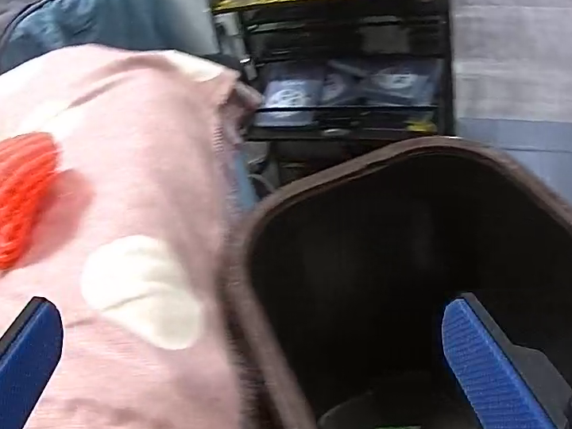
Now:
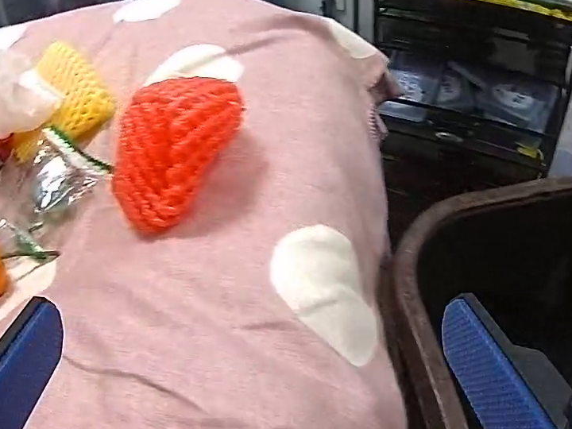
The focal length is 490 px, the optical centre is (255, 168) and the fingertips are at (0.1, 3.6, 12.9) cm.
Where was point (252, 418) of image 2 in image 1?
[56, 394]
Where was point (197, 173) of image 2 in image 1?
[21, 212]
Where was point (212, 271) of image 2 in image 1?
[39, 288]
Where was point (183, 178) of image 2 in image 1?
[9, 218]
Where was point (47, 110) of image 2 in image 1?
out of view
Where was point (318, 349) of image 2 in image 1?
[121, 336]
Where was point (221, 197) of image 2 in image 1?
[53, 229]
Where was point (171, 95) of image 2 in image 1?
out of view
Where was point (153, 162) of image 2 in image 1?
out of view
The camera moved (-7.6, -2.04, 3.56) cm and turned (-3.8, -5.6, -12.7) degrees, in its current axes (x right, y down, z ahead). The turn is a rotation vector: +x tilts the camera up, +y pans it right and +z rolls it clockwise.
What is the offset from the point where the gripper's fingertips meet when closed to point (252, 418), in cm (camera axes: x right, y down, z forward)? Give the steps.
Match in image 1: (56, 394)
Lens distortion: too large to triangulate
Estimated depth ≈ 14.1 cm
Right of the camera ≈ -0.1 cm
Down from the camera ≈ 7.9 cm
From the fingertips = (right, down, depth) − fingertips = (-0.1, 7.9, 14.1) − (0.1, 3.6, 12.9) = (-0.2, 4.3, 1.2) cm
Between the fingers? no
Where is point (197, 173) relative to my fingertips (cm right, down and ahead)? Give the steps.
Match in image 1: (21, 212)
Lens distortion: too large to triangulate
Estimated depth ≈ 21.9 cm
Right of the camera = (x − centre x) × depth ÷ focal length = (197 − 255) × 21.9 ÷ 490 = -2.6 cm
Down from the camera = (y − centre y) × depth ÷ focal length = (173 − 168) × 21.9 ÷ 490 = 0.2 cm
From the fingertips = (right, down, depth) − fingertips = (-2.6, 0.2, 21.9) − (0.1, 3.6, 12.9) = (-2.7, -3.4, 9.0) cm
Between the fingers? no
